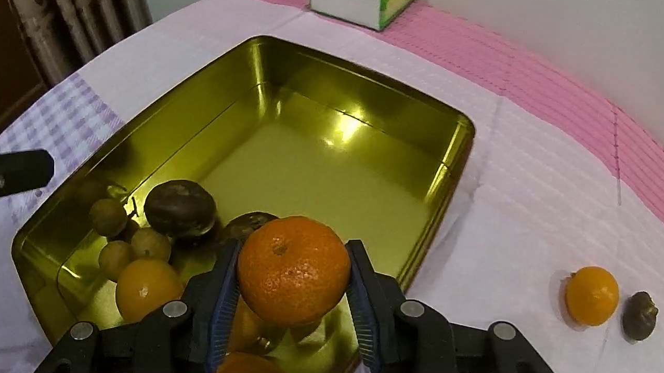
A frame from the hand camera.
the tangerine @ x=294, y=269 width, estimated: 39 mm.
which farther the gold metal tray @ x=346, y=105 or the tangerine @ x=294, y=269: The gold metal tray.
